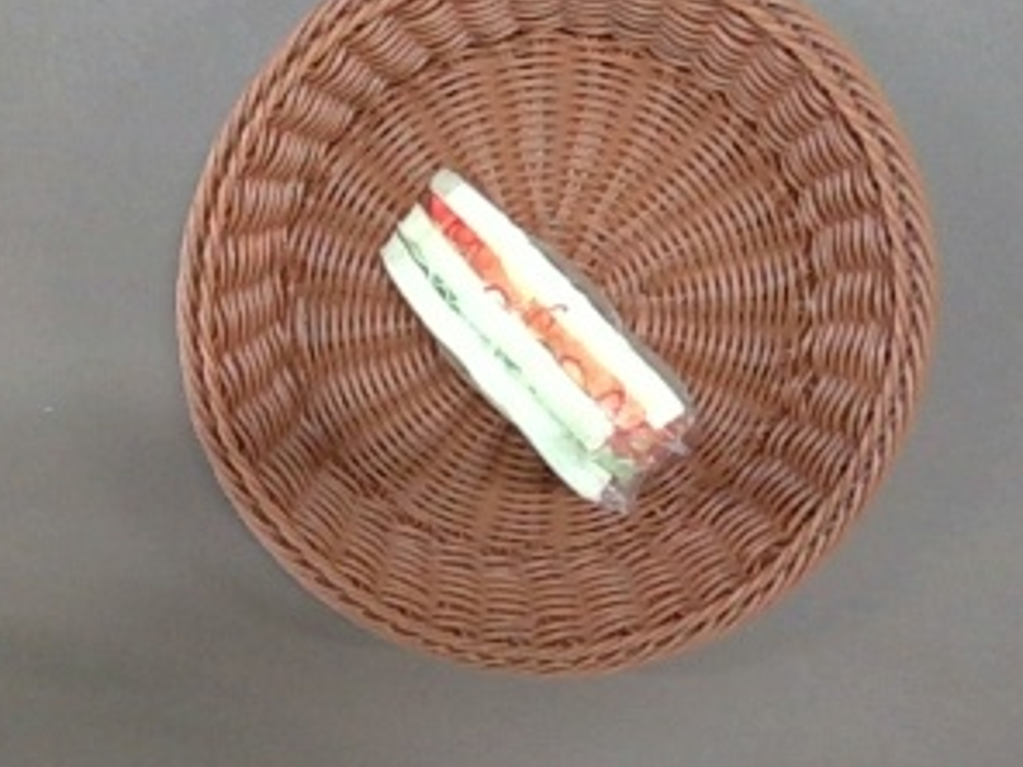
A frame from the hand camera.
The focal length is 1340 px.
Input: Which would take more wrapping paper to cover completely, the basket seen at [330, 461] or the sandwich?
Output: the basket
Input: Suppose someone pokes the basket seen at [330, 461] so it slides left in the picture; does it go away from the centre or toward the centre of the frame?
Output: away from the centre
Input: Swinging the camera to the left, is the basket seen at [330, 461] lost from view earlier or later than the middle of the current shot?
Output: later
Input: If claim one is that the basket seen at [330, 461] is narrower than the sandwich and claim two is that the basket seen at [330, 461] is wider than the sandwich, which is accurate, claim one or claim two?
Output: claim two
